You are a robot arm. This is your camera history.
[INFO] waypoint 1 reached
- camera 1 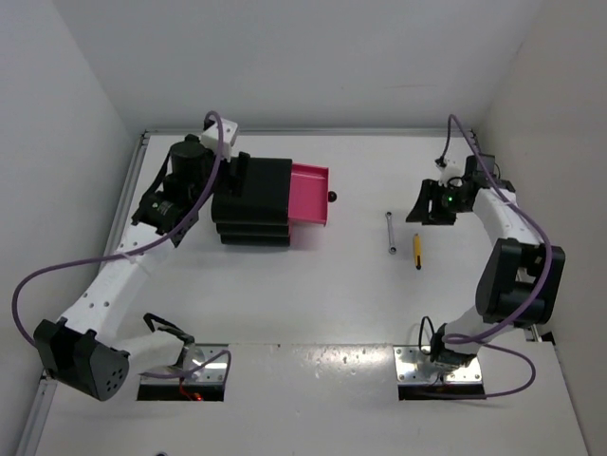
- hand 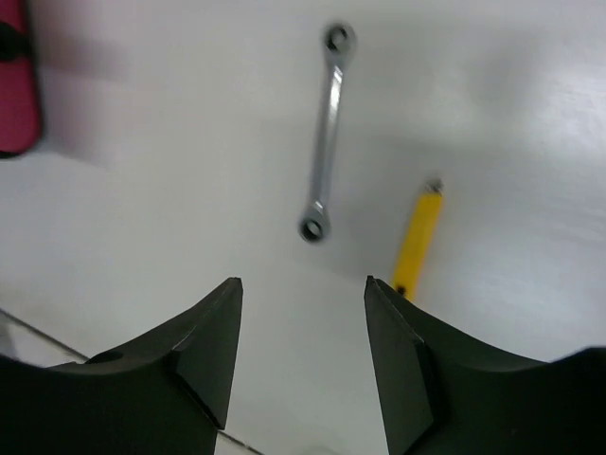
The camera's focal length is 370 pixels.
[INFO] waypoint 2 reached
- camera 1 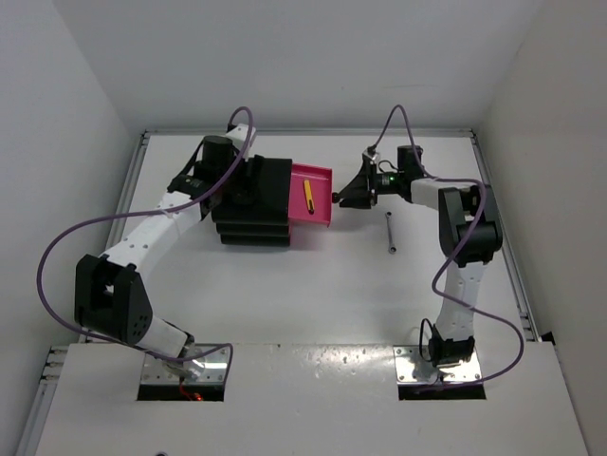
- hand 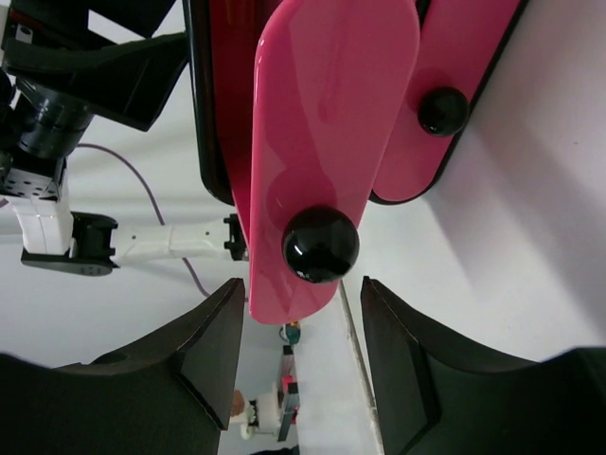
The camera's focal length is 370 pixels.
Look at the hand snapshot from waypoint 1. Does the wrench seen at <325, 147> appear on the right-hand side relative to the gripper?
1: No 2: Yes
2
